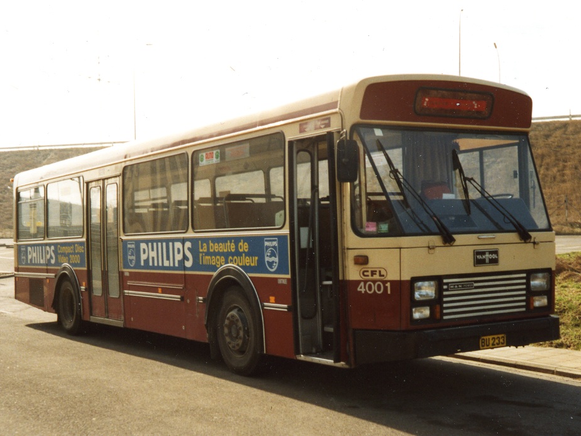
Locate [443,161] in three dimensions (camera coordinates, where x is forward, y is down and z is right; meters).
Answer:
(7.63, -0.56, 1.51)

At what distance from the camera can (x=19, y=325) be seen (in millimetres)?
15110

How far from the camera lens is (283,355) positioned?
8.21 meters

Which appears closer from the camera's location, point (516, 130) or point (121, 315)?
point (516, 130)

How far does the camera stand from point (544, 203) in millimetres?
8142

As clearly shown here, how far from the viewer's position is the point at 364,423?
22.0ft

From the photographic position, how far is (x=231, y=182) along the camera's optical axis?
361 inches

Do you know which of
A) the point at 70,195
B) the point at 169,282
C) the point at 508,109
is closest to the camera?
the point at 508,109

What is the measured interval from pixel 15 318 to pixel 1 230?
63441 mm

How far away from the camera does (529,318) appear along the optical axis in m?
7.77

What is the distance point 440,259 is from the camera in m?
7.27

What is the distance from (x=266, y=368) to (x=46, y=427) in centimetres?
292

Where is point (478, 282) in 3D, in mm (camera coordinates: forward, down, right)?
(7491, 623, 1821)

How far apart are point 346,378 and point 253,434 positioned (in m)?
2.76

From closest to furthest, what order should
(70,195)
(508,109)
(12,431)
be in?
(12,431)
(508,109)
(70,195)

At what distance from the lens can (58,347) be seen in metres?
11.8

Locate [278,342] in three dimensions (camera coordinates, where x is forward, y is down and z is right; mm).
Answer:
(8280, 1342, -129)

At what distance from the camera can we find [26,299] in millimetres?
15539

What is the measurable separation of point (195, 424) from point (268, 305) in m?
2.01

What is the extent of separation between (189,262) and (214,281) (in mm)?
737

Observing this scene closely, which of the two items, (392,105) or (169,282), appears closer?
(392,105)

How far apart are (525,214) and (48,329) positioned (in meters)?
9.86

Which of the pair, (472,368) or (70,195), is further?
(70,195)
